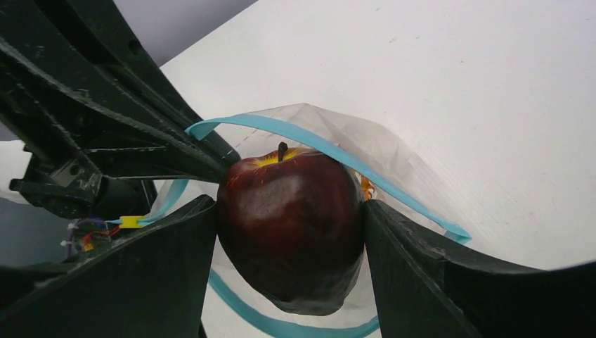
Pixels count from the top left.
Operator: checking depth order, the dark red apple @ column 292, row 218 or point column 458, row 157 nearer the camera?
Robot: dark red apple @ column 292, row 218
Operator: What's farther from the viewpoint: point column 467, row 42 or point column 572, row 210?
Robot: point column 467, row 42
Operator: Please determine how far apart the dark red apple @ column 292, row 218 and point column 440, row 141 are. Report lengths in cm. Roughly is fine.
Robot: 32
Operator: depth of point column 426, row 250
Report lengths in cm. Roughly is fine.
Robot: 8
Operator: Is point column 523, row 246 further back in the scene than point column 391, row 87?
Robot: No.
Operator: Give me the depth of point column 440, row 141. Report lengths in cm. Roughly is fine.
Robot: 38
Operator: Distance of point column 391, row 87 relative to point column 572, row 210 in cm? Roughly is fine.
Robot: 25
